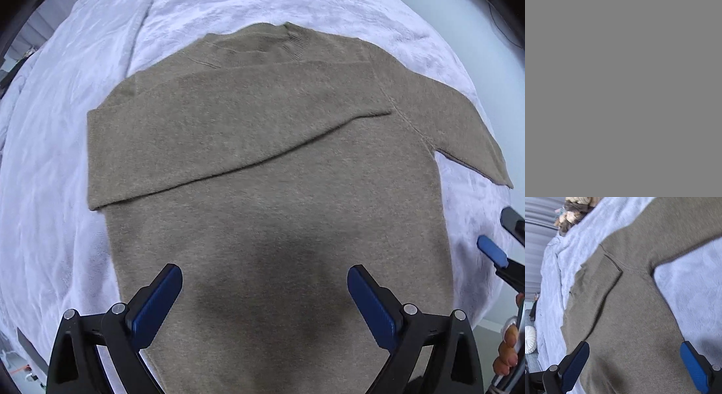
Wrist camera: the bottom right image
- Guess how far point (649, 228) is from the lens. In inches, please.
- The depth is 7.9 in.
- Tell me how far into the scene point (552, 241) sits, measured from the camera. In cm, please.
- That's 106.6 cm.
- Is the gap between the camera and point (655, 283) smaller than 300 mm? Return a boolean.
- true
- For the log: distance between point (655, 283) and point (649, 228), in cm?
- It comes to 10.9 cm.
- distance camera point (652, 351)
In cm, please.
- Approximately 16.7 cm.
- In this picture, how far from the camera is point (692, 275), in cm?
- About 14.3 cm.
